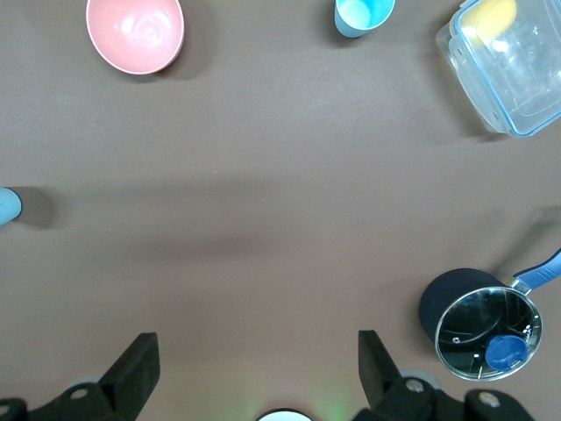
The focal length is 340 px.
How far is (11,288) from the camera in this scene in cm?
62.0

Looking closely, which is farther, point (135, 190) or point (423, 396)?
point (135, 190)

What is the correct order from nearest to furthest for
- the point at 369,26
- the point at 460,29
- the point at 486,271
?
the point at 460,29
the point at 369,26
the point at 486,271

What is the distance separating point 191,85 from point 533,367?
0.809 meters

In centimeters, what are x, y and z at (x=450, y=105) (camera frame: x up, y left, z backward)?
(17.0, -26.9, -53.9)

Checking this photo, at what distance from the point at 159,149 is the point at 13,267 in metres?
0.356

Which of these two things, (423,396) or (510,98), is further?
(510,98)

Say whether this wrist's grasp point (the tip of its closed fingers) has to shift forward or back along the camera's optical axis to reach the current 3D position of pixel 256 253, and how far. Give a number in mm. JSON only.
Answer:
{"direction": "forward", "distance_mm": 435}

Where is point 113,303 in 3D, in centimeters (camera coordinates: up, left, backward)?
(-16.9, 31.4, -62.5)

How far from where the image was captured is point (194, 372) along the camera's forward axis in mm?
657

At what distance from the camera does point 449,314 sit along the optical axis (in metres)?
0.572

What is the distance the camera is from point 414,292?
24.15 inches

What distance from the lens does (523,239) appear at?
588 mm

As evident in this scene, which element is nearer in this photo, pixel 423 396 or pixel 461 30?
pixel 423 396

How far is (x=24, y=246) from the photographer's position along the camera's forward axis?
23.64 inches

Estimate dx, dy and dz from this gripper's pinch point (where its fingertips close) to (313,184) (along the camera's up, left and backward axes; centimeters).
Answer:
(10.5, -6.2, -40.6)

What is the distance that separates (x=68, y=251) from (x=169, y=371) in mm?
295

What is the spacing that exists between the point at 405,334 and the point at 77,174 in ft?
2.136

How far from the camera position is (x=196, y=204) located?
1.903 ft

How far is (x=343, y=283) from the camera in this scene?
2.002ft

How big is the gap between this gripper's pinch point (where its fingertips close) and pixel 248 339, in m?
0.511

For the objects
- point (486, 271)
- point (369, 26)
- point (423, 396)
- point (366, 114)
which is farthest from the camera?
point (486, 271)

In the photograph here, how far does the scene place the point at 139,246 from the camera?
59.9cm

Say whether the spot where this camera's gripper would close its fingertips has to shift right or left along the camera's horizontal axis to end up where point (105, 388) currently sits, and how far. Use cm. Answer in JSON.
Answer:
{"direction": "left", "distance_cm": 4.8}

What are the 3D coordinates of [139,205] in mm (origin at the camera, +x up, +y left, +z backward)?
(11, 246, -581)

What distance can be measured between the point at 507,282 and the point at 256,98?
507 millimetres

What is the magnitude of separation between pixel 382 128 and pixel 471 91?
5.25 inches
